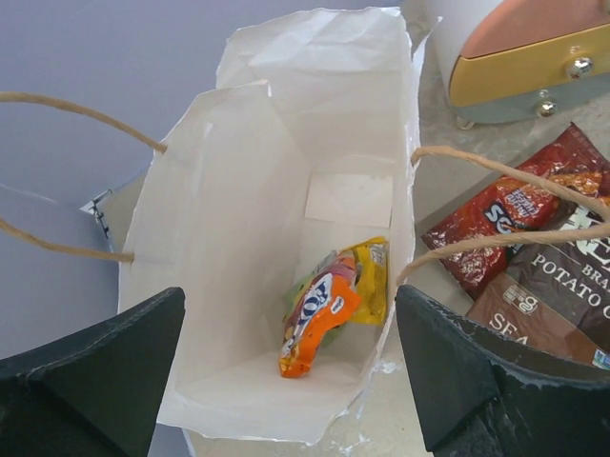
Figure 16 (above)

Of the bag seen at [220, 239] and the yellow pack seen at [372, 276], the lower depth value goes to the bag.
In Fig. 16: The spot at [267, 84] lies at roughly 298mm from the camera.
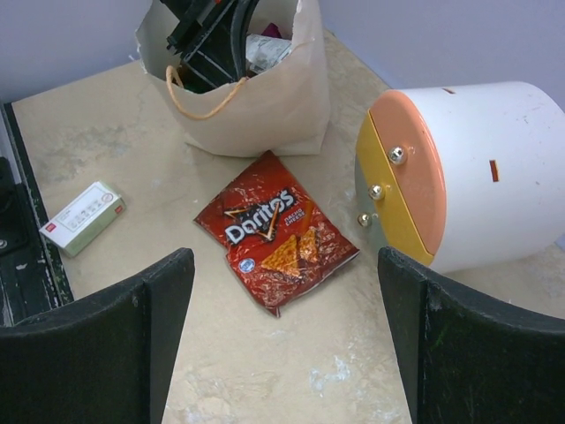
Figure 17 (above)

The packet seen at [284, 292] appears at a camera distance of 498mm.
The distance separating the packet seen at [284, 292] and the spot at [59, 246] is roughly 347mm.
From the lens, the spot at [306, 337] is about 490mm away.
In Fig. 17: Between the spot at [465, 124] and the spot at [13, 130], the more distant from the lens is the spot at [13, 130].
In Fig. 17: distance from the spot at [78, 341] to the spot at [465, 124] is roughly 381mm
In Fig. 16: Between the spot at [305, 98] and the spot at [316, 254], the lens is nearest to the spot at [305, 98].
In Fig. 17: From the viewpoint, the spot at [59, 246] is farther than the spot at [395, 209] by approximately 99mm.
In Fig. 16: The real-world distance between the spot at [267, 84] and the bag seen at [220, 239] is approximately 143mm.
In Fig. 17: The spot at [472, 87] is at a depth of 406mm.
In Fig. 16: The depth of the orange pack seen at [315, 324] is 368mm.
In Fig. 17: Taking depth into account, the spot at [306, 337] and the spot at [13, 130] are 676mm apart.
